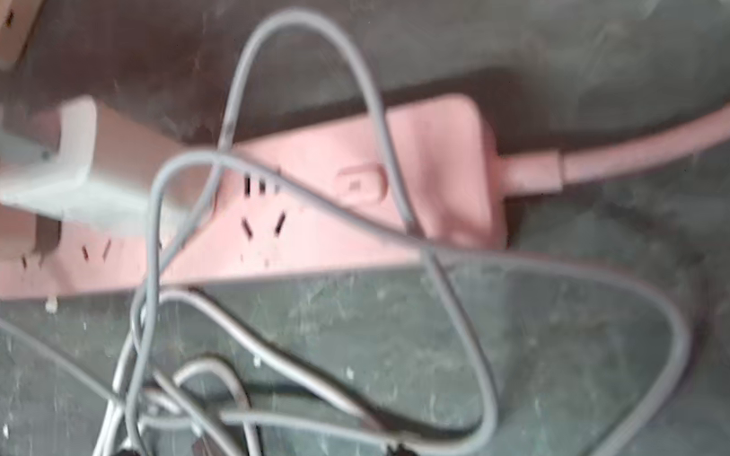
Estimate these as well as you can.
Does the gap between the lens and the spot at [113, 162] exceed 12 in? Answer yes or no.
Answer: No
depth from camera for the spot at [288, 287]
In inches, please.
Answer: About 9.2 in from the camera.
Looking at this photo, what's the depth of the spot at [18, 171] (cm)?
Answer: Roughly 17.7 cm.
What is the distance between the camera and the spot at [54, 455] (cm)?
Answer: I'd estimate 27.6 cm.
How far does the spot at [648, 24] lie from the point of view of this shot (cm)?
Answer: 19.4 cm, roughly.
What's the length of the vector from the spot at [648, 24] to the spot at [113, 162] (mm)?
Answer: Around 165 mm, point to point.
